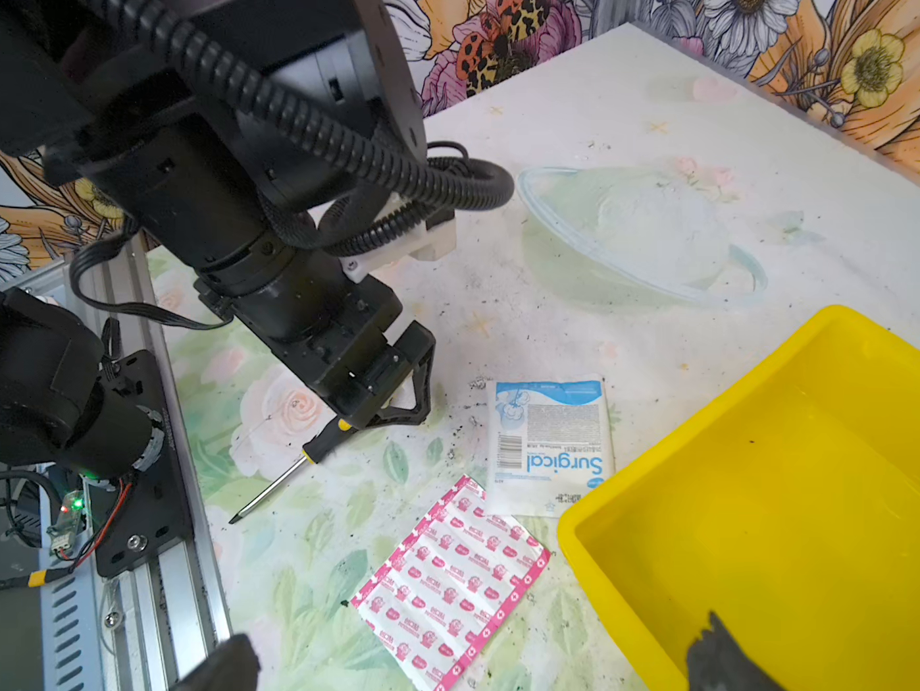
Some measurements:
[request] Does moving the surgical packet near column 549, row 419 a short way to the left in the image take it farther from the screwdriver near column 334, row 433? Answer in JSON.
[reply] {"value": "no"}
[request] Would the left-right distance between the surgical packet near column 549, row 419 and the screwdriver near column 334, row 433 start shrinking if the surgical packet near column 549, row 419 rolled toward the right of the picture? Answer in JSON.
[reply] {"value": "no"}
